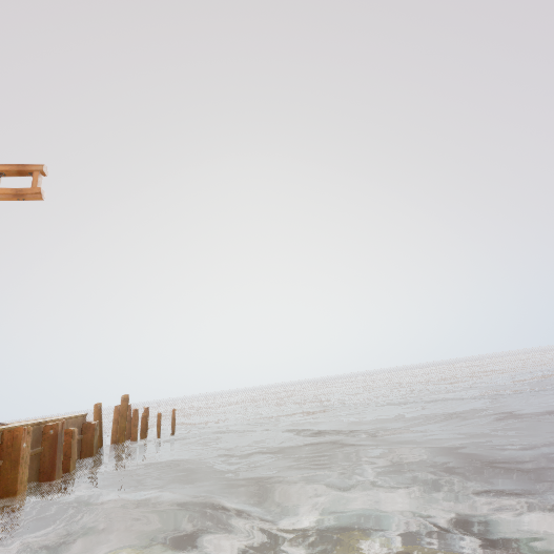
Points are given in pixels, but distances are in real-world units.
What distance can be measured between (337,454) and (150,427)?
28.7 metres

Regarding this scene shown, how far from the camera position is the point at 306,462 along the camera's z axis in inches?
431

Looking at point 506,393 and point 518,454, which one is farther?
point 506,393

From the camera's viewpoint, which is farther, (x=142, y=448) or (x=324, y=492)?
(x=142, y=448)

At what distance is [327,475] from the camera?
9105 mm

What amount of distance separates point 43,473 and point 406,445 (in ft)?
35.0

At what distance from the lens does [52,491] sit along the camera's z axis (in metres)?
8.86

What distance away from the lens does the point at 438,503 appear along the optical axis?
20.6 feet

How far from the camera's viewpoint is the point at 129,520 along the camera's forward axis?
26.1 feet

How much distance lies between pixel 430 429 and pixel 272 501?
27.3 feet

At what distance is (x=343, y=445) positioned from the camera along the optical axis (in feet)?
41.5

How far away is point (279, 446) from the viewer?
47.1ft

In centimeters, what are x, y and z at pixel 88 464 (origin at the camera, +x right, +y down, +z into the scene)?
(-614, 619, 1132)

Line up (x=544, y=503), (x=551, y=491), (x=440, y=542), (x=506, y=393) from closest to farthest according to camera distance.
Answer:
(x=440, y=542), (x=544, y=503), (x=551, y=491), (x=506, y=393)

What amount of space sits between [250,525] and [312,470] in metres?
3.66

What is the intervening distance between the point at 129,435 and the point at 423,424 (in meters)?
12.4

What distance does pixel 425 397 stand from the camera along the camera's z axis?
24945mm

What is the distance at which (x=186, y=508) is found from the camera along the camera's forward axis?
324 inches

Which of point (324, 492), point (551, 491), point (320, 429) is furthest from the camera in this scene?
point (320, 429)

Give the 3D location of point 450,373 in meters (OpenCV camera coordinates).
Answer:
(30.80, 17.30, 58.03)

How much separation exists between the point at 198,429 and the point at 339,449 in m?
16.9

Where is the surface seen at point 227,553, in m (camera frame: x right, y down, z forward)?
(-0.80, 4.63, 5.64)

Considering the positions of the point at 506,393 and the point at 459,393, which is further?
the point at 459,393
